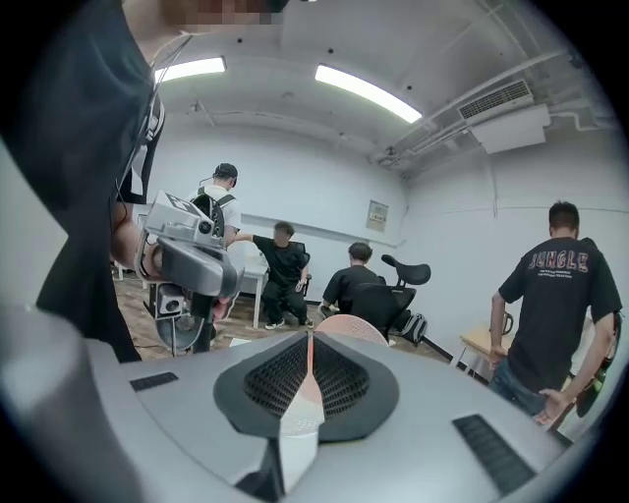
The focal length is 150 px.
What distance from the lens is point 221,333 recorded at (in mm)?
1517

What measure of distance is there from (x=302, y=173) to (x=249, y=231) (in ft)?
4.542

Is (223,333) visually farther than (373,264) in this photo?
No

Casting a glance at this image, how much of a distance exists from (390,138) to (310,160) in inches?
59.77

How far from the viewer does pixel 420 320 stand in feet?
6.705

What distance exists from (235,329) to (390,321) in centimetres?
175.8

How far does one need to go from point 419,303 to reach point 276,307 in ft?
7.988

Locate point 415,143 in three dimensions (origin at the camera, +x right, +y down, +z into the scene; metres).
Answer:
(1.799, -1.993, 1.888)

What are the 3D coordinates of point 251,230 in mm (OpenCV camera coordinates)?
(-1044, -492, 2451)

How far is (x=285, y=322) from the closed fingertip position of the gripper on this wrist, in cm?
217.1

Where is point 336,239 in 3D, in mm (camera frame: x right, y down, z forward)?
(478, -370, 2785)

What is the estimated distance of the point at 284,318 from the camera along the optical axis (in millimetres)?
2147

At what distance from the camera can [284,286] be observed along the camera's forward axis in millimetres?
1839

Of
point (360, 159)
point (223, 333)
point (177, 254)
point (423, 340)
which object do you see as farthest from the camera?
point (360, 159)

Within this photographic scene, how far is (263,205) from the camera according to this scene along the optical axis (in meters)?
2.384

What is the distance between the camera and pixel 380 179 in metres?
2.725

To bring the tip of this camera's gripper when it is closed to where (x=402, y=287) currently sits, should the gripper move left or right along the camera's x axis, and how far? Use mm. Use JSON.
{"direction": "right", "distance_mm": 611}

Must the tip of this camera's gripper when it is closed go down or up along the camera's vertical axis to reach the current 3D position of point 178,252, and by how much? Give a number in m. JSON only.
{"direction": "up", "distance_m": 0.058}

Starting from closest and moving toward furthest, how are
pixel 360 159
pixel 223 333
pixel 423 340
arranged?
pixel 223 333 < pixel 423 340 < pixel 360 159

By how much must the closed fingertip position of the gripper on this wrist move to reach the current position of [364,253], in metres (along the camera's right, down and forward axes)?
(0.512, -0.099, 1.272)

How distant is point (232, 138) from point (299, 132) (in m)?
1.219

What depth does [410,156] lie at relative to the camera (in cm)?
218.1

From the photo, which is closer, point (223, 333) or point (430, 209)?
point (223, 333)

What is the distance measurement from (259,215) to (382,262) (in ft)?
8.715

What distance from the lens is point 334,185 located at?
101.00 inches

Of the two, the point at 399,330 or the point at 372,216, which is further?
the point at 372,216

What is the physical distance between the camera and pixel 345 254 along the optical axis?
9.406ft
